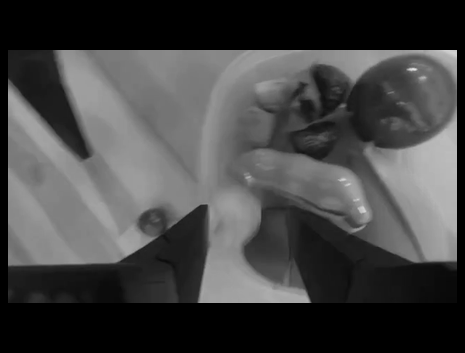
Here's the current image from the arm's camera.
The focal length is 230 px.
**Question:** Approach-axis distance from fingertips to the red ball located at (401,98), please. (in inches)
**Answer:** 1.0 in

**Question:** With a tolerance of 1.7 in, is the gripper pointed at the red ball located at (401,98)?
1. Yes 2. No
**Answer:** 2

